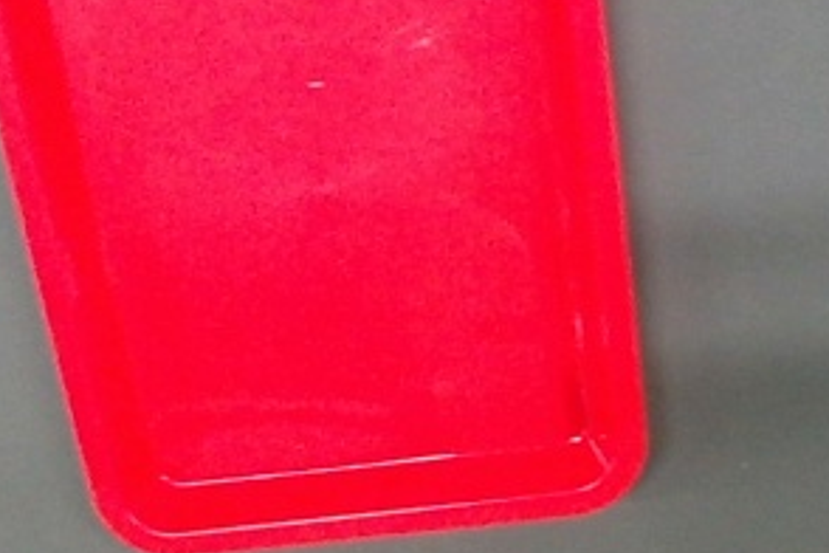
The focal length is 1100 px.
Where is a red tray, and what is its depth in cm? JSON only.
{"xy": [291, 40], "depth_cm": 48.4}
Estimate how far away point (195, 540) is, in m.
0.527
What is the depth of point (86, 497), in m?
0.552
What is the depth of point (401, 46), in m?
0.483
